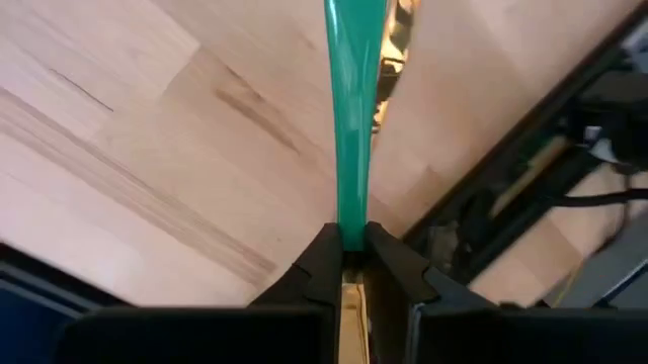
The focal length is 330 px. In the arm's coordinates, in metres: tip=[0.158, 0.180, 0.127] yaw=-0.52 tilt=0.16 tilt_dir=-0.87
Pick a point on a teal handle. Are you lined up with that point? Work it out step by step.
Teal handle: pixel (350, 228)
Going straight down, the gripper lands at: (308, 130)
Offset right in the image ≈ -0.004 m
Offset up in the image ≈ 0.011 m (as if seen from straight overhead; perspective puts the point's pixel below the landing spot)
Image right, in the arm's axes = (cos(yaw), sin(yaw)) = (cos(-0.52), sin(-0.52)) = (0.868, -0.497)
Image up, in the arm's axes = (-sin(yaw), cos(yaw)) = (0.497, 0.868)
Move = offset right · image right + offset up · image up = -0.004 · (0.868, -0.497) + 0.011 · (0.497, 0.868) = (0.002, 0.012) m
Target = tip + move = (0.158, 0.180) + (0.002, 0.012) = (0.160, 0.192) m
Distance to move = √(0.002² + 0.012²) = 0.012 m
Lined up (within 0.02 m)? 0.012 < 0.02, so yes
